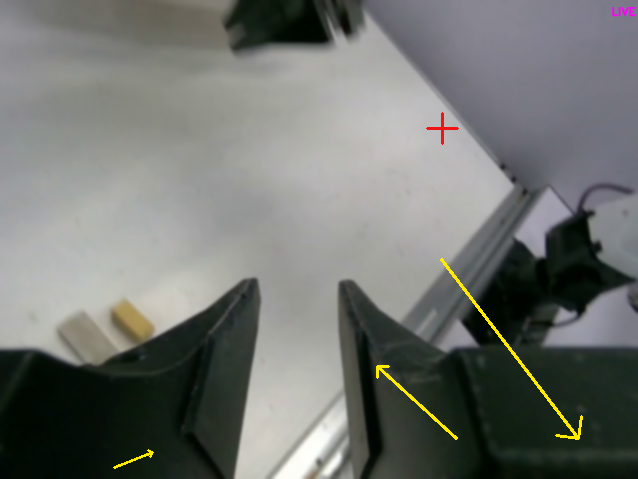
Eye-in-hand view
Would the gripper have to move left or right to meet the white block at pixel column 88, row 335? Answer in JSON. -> {"value": "left"}
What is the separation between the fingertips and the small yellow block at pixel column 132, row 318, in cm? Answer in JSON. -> {"value_cm": 19.1}
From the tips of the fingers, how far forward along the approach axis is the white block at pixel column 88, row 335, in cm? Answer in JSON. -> {"value_cm": 4.3}
